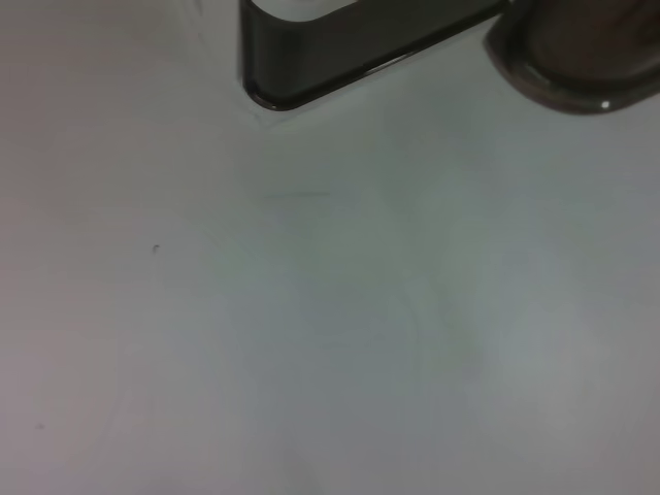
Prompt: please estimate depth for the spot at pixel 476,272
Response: Approx. 29.9 centimeters

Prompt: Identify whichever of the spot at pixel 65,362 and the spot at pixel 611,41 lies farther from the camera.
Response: The spot at pixel 65,362

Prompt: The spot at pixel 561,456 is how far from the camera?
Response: Approx. 30.1 centimeters

